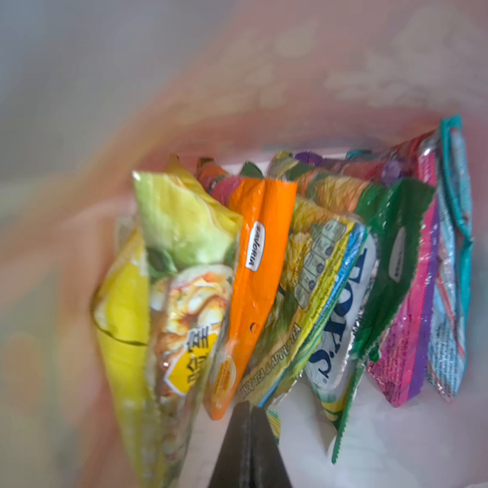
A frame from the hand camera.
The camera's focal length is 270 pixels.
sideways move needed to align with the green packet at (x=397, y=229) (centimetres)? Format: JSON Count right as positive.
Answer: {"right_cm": 7.2}
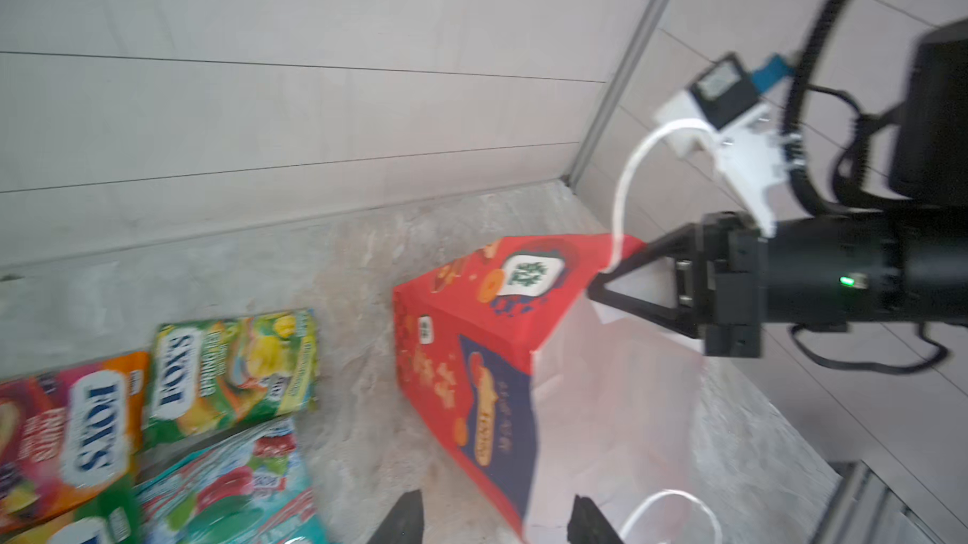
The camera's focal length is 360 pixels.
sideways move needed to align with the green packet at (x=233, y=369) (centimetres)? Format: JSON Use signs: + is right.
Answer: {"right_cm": -25.7}
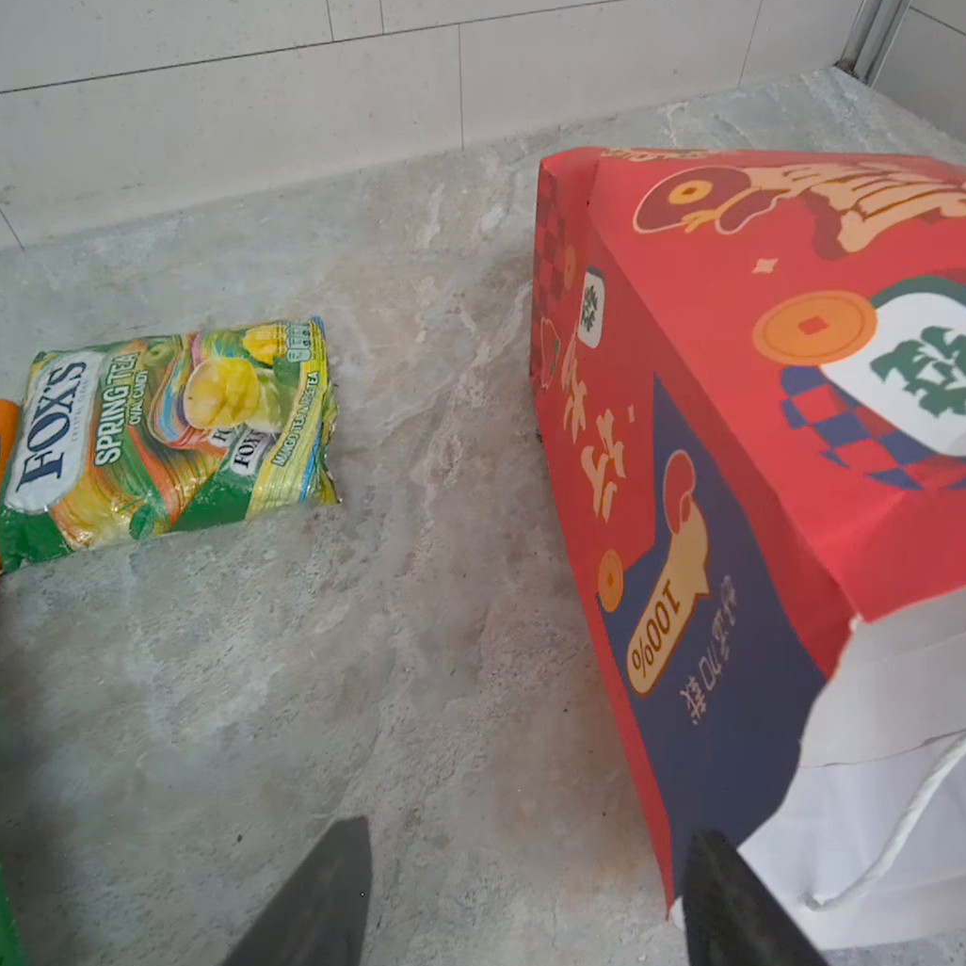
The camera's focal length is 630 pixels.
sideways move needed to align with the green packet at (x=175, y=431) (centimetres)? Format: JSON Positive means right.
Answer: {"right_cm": -15.5}
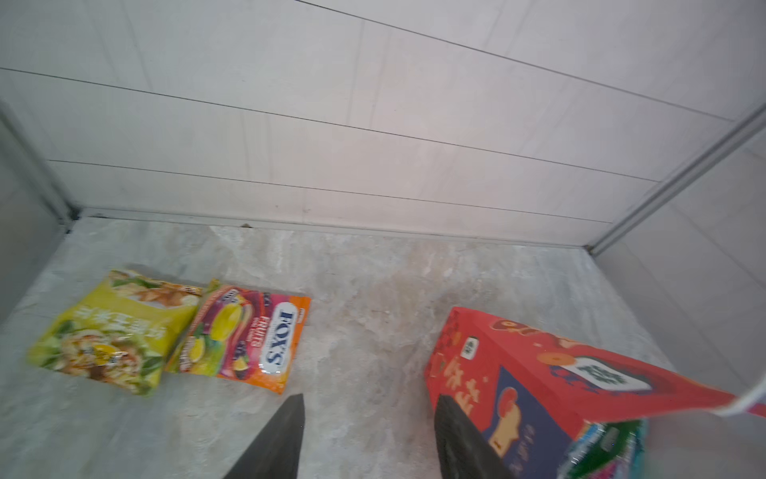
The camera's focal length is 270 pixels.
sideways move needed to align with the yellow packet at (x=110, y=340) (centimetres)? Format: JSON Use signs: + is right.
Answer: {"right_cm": -30.7}
